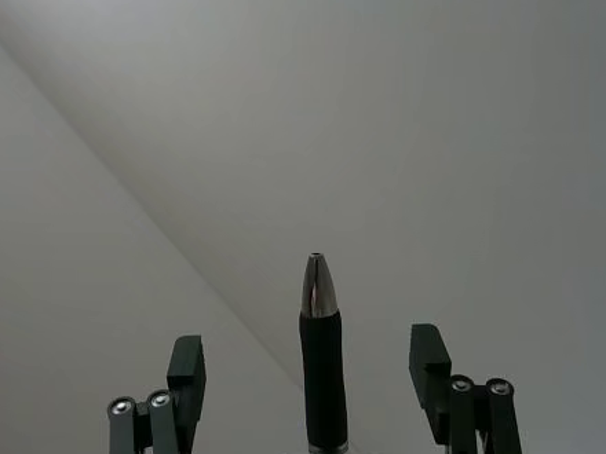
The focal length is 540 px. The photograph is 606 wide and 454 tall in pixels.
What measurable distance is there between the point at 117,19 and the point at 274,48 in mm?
219

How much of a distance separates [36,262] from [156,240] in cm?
16.6

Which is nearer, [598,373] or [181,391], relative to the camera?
[181,391]

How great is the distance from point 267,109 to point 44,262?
0.49 m

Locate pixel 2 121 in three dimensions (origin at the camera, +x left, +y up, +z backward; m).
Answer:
(0.445, 0.156, -0.782)

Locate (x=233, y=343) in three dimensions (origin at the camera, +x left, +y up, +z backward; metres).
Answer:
(0.103, -0.171, -0.813)

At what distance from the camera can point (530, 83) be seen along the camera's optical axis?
25.5 cm

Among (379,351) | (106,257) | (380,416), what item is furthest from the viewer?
(106,257)

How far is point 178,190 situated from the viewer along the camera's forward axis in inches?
26.06

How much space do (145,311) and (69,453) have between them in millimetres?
199

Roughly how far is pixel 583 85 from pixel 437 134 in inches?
3.59

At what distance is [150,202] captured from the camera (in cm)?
77.2

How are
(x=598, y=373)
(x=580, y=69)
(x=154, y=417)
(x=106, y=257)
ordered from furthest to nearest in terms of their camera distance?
(x=106, y=257)
(x=598, y=373)
(x=580, y=69)
(x=154, y=417)

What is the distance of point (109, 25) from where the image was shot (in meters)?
0.52

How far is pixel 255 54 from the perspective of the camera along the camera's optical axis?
1.273 ft

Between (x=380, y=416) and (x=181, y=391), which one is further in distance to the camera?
(x=380, y=416)

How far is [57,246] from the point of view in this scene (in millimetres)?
765

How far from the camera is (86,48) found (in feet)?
1.95

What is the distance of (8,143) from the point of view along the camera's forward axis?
77.8 centimetres

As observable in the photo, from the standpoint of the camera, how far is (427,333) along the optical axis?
0.547 feet

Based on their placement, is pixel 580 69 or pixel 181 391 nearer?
pixel 181 391

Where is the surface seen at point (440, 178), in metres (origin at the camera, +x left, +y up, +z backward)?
(-0.086, 0.031, -0.341)

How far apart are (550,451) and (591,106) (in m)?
0.33
